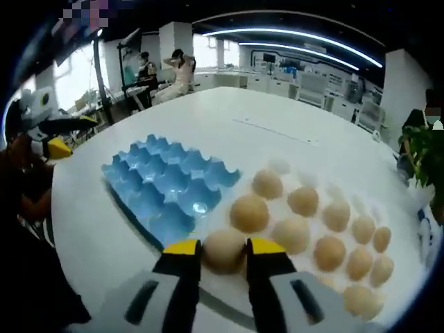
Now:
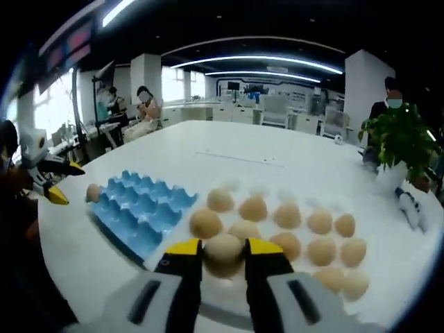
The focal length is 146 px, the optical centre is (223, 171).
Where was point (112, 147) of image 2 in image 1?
[139, 109]
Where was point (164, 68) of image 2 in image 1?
[195, 35]
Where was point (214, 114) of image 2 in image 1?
[249, 84]
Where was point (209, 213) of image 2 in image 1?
[256, 198]
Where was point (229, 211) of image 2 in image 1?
[279, 198]
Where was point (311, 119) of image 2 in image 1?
[347, 105]
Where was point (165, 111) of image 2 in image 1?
[197, 76]
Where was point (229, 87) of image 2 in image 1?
[264, 59]
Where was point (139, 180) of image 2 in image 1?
[168, 146]
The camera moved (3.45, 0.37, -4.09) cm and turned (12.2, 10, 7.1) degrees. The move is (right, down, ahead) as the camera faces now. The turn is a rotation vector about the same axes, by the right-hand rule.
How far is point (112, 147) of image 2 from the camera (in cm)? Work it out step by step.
In image 1: (139, 109)
Lens distortion: too large to triangulate
Depth by eye: about 177.5 cm
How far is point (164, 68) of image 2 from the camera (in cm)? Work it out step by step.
In image 1: (195, 35)
Lens distortion: too large to triangulate
Depth by eye: about 420.2 cm
